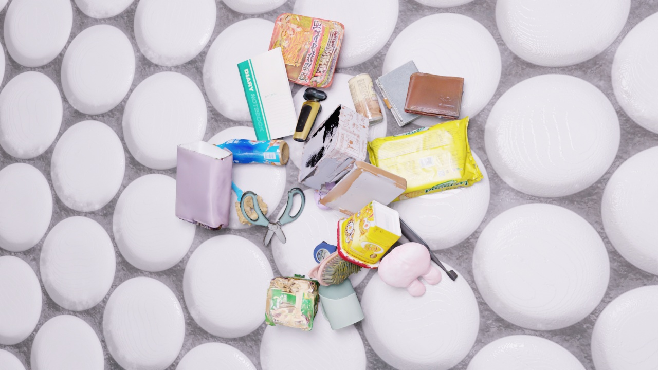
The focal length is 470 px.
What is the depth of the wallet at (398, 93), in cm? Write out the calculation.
Opposite edges: (393, 69), (418, 117)
Real size across the view ≈ 12.7 cm
Apparent size = √((418 - 393)² + (117 - 69)²) = 54 px
Distance from the camera = focal length · real size / apparent size = 470 · 12.7 / 54 = 110.5 cm
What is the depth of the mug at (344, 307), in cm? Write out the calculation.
Opposite edges: (331, 284), (346, 326)
Real size across the view ≈ 10.6 cm
Apparent size = √((346 - 331)² + (326 - 284)²) = 45 px
Distance from the camera = focal length · real size / apparent size = 470 · 10.6 / 45 = 110.7 cm
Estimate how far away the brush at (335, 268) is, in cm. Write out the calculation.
Opposite edges: (308, 275), (361, 268)
Real size across the view ≈ 12.2 cm
Apparent size = √((361 - 308)² + (275 - 268)²) = 53 px
Distance from the camera = focal length · real size / apparent size = 470 · 12.2 / 53 = 108.2 cm
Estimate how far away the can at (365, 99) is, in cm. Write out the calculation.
Opposite edges: (357, 75), (373, 124)
Real size across the view ≈ 12.4 cm
Apparent size = √((373 - 357)² + (124 - 75)²) = 52 px
Distance from the camera = focal length · real size / apparent size = 470 · 12.4 / 52 = 112.1 cm
